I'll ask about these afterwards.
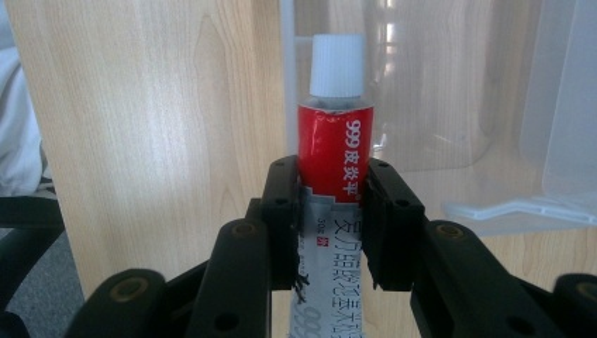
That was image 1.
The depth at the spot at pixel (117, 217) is 0.241 m.
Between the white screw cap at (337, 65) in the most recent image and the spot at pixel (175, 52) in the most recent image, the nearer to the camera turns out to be the white screw cap at (337, 65) in the most recent image.
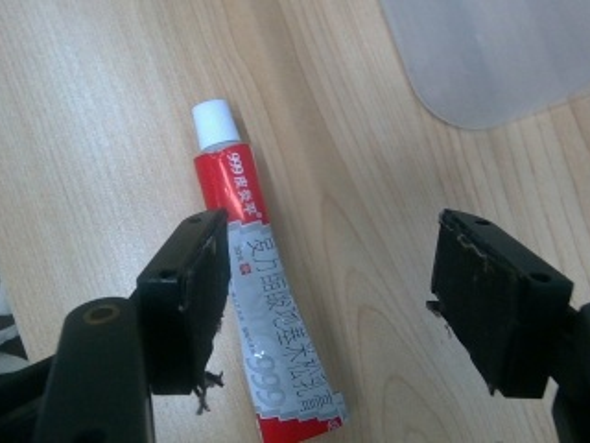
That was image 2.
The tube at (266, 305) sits 0.140 m from the camera.
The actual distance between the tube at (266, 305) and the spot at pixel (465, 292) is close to 0.072 m.
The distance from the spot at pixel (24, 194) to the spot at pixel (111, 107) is 0.047 m.
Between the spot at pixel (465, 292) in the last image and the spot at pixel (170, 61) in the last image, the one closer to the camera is the spot at pixel (465, 292) in the last image.
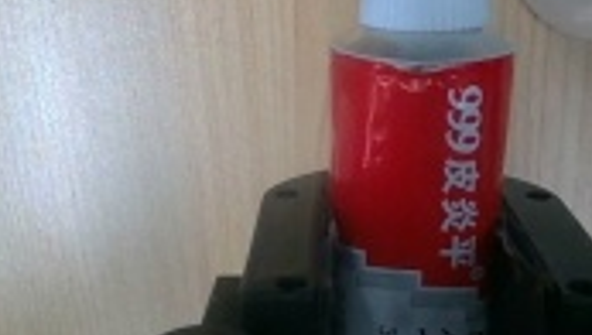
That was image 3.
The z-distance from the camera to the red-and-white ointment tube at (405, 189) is 0.085 m.
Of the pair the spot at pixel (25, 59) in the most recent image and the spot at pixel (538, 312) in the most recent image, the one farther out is the spot at pixel (25, 59) in the most recent image.
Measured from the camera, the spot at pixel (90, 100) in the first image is 0.217 m away.
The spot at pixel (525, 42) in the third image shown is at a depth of 0.214 m.
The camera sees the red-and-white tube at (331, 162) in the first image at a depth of 0.085 m.
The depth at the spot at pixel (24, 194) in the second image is 0.152 m.
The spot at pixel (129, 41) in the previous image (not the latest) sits 0.157 m from the camera.
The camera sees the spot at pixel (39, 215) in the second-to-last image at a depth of 0.152 m.
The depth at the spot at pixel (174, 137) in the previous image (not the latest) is 0.157 m.
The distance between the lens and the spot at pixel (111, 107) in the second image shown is 0.155 m.
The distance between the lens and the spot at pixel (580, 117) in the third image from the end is 0.265 m.
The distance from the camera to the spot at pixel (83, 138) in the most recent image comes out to 0.215 m.
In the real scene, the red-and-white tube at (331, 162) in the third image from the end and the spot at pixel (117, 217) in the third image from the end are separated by 0.221 m, point to point.
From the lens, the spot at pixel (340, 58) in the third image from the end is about 0.082 m away.
